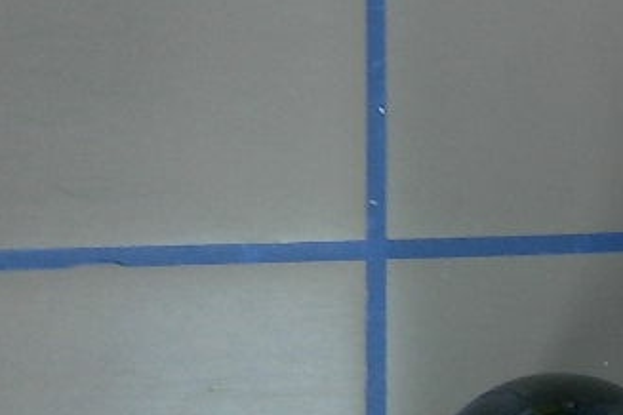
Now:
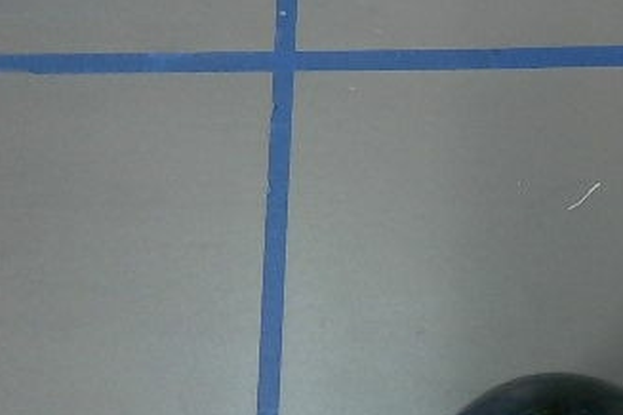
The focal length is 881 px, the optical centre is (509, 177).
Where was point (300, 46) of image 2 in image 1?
[391, 234]
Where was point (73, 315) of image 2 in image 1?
out of view
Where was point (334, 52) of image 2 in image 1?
[425, 239]
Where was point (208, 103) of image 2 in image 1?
[303, 293]
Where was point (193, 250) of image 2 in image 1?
out of view
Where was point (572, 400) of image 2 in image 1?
on the gripper
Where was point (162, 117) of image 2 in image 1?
[258, 307]
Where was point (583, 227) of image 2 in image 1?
out of view
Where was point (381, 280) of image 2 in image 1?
out of view
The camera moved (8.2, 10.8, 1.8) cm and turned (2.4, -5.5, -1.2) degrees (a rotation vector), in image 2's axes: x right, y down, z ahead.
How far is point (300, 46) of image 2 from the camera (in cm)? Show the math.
In image 1: (391, 234)
Lens distortion: small
With the camera's turn undone = (391, 234) rotated by (-2.4, 5.5, 1.2) degrees = (474, 269)
Parallax in y = 269 - 46 = 223 px
Pixels from centre = 269 - 177 = 92 px
Depth = (focal length · move down - pixels from centre · move ahead) / parallax = (881 · 10.8 - 92 · 1.8) / 223 = (9514.8 - 165.6) / 223 = 9349.2 / 223 = 41.9 cm
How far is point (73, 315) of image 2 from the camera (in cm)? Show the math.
In image 1: out of view, so can't triangulate
Depth by eye ≈ 40.6 cm
